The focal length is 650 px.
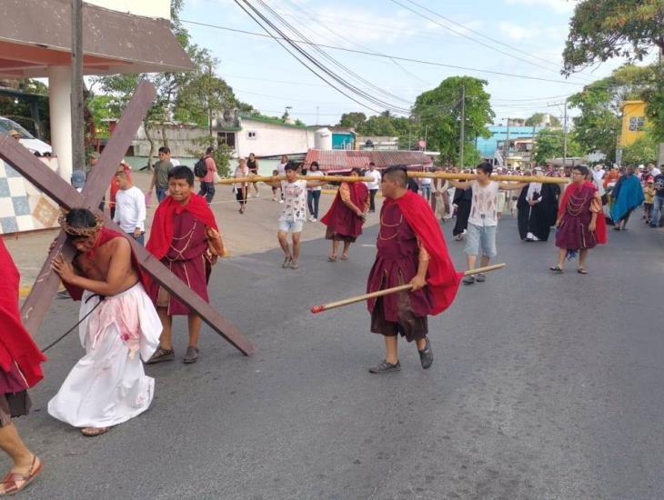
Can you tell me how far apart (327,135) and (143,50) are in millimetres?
36001

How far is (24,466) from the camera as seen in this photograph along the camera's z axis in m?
3.31

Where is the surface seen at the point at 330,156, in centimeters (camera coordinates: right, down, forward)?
(-9, -643, 4466)

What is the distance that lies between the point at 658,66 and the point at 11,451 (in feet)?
62.6

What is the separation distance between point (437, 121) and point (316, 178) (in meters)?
62.3

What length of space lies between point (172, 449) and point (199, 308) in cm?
123

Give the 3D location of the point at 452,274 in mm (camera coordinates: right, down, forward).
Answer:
(940, 188, 5055)

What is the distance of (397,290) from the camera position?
4.91 metres

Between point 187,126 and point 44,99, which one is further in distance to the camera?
point 187,126

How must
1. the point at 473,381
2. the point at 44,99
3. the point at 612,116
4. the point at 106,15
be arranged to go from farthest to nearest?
the point at 612,116 > the point at 44,99 > the point at 106,15 > the point at 473,381

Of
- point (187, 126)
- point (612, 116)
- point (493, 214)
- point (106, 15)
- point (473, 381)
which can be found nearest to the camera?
point (473, 381)

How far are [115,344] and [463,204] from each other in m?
11.6

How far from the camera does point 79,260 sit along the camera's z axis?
12.9 feet

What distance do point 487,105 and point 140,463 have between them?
72288 mm

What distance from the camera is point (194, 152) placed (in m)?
30.7

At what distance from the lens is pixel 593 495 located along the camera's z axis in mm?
3371

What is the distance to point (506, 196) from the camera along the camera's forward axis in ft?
76.7

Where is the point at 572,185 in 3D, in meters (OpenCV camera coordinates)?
(3.77, -1.00, 10.15)

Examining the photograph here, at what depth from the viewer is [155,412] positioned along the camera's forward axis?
4.33 m

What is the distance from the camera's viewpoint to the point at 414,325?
5082mm

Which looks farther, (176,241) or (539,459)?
(176,241)

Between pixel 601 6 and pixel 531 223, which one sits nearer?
pixel 531 223

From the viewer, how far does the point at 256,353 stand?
5.68 metres
